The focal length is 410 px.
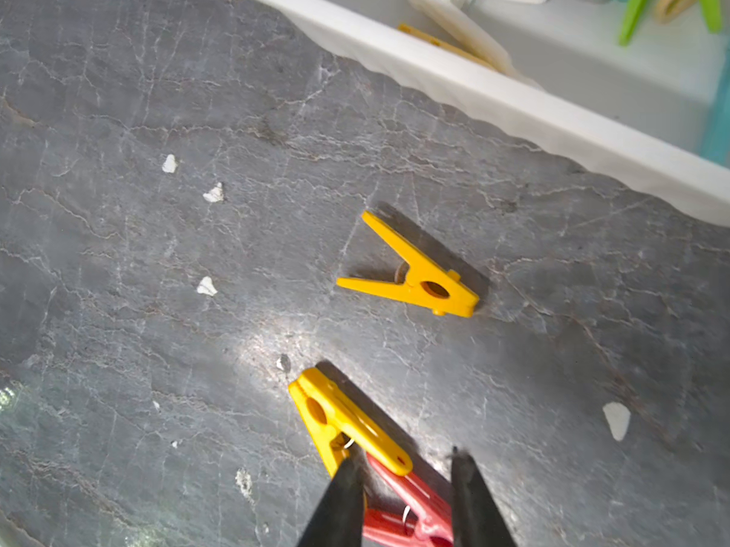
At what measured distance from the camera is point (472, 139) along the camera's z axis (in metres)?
0.160

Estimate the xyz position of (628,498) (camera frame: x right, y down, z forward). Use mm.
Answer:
(94, 74, 142)

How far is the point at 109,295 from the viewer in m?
0.219

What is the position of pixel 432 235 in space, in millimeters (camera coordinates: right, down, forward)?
(28, -15, 165)

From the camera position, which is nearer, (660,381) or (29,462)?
(660,381)

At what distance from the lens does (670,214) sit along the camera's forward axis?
137 millimetres

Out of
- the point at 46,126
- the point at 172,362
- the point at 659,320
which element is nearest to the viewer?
the point at 659,320

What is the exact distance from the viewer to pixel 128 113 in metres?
0.217

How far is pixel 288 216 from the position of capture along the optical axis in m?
0.186

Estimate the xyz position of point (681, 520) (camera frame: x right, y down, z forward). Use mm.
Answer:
(109, 79, 137)

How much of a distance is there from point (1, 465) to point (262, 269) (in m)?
0.185

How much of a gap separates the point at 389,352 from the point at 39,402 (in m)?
0.195

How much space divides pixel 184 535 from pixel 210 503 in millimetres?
21

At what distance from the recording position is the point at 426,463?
166mm

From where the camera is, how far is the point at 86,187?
8.88 inches

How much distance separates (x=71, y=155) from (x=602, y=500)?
28.9 centimetres

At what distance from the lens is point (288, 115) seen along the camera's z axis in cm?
18.7

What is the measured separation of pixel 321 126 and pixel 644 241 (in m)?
0.136

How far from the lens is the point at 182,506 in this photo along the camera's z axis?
20.3 centimetres

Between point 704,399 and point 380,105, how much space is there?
0.158m

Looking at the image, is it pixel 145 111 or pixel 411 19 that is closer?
pixel 411 19

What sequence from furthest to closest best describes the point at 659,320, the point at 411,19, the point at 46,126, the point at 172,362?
1. the point at 46,126
2. the point at 172,362
3. the point at 411,19
4. the point at 659,320

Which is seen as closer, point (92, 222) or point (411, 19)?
point (411, 19)
